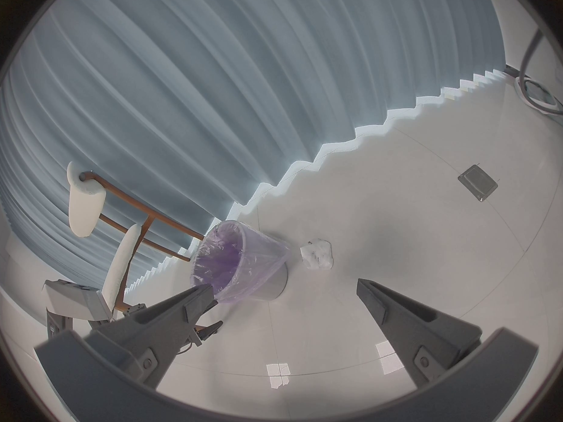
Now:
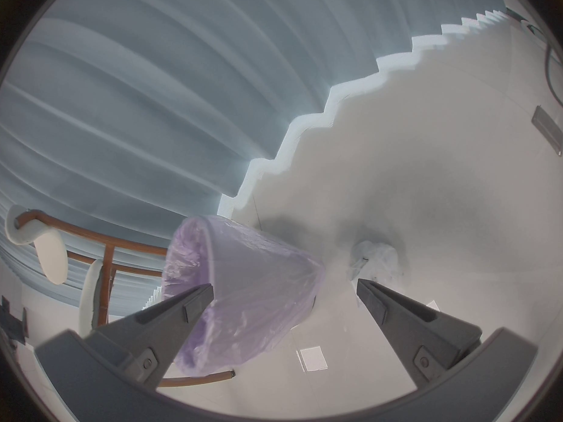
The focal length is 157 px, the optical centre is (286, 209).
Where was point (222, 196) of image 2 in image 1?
[235, 202]
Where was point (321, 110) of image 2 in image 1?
[312, 161]
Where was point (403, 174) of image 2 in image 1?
[345, 207]
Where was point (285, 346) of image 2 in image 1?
[260, 301]
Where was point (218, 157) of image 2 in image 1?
[240, 176]
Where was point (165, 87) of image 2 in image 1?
[221, 128]
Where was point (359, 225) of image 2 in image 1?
[315, 231]
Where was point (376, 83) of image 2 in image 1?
[353, 145]
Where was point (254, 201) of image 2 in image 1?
[257, 210]
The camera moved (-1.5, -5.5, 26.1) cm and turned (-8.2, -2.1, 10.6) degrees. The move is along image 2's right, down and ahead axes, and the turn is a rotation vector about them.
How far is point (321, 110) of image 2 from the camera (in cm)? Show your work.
Same point in image 1: (312, 161)
Lens distortion: too large to triangulate
Estimated depth: about 42.7 cm
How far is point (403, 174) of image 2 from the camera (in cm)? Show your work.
Same point in image 1: (345, 207)
Lens distortion: too large to triangulate
Estimated depth: about 26.5 cm
